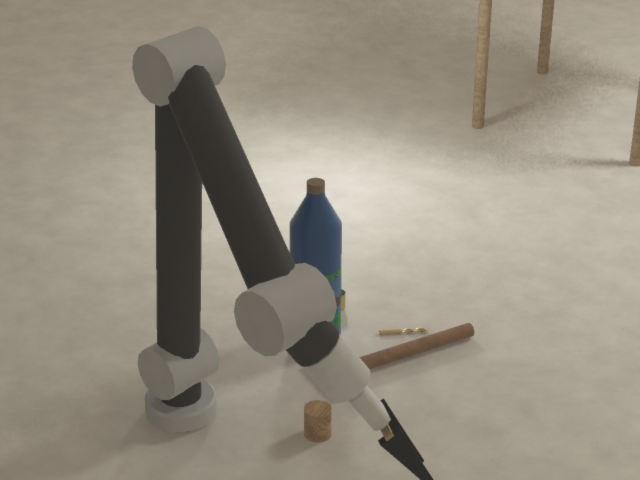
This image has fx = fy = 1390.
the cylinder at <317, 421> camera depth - 2.15 m
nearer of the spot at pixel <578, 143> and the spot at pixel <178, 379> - The spot at pixel <178, 379>
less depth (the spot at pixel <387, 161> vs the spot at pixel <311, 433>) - The spot at pixel <311, 433>
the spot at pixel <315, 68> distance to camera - 3.51 m
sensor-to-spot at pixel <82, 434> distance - 2.19 m
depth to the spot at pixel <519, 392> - 2.29 m
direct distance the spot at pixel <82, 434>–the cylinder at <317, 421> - 0.37 m
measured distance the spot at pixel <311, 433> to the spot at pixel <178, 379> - 0.22 m
